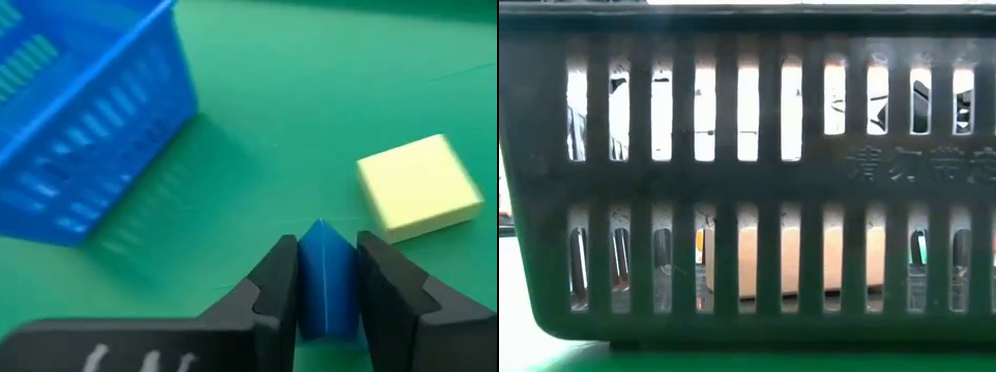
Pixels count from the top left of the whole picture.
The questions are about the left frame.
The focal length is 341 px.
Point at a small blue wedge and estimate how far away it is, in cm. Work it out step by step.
Location: (325, 274)
Edges: (330, 225), (333, 340)
Size in pixels = sqrt((333 - 330)^2 + (340 - 225)^2) = 115 px
Real size: about 2.8 cm
Depth = focal length * real size / size in pixels = 341 * 2.8 / 115 = 8.3 cm
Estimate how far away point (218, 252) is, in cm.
14.5
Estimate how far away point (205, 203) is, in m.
0.155
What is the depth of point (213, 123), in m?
0.173
